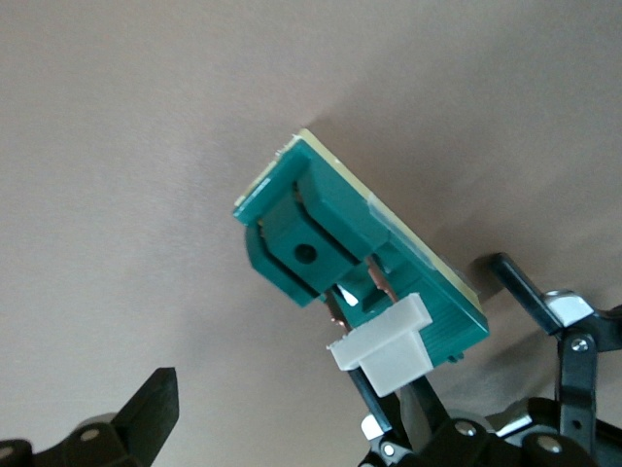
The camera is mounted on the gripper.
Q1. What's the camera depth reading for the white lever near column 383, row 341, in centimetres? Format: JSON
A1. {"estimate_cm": 14.4}

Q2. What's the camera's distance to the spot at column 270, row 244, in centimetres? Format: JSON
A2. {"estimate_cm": 13.6}

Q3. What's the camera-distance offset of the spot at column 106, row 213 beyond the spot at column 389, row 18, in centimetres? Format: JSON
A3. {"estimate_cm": 5.3}

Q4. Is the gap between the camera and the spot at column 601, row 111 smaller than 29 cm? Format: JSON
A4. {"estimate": true}

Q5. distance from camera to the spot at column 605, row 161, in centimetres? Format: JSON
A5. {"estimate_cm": 15.2}

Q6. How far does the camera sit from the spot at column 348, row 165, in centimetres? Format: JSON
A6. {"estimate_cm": 16.6}

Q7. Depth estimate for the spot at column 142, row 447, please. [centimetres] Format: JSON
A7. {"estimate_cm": 11.8}

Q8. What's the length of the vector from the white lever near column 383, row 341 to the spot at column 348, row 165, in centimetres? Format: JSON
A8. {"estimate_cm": 7.5}

